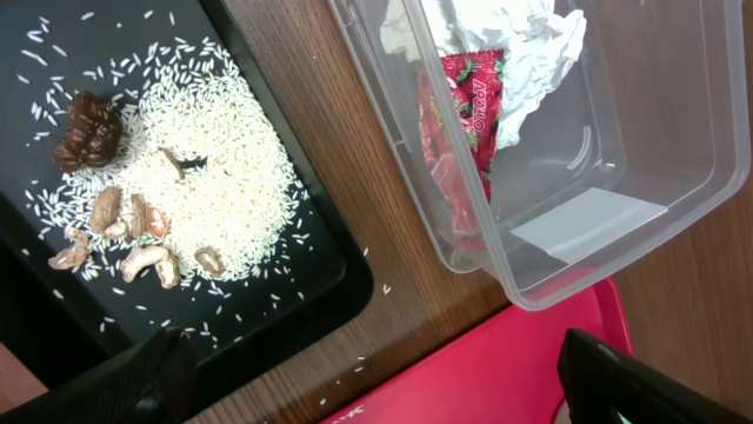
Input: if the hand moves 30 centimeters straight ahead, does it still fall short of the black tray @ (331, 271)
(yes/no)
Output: No
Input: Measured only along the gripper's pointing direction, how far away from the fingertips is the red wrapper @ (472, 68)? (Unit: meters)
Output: Approx. 0.198 meters
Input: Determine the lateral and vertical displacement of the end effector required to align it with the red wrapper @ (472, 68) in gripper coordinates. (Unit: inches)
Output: Right 2.5 inches; up 1.9 inches
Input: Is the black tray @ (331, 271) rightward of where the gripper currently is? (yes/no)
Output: No
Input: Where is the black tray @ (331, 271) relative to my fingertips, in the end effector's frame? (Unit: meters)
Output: Left 0.034 meters; down 0.090 meters; forward 0.163 meters
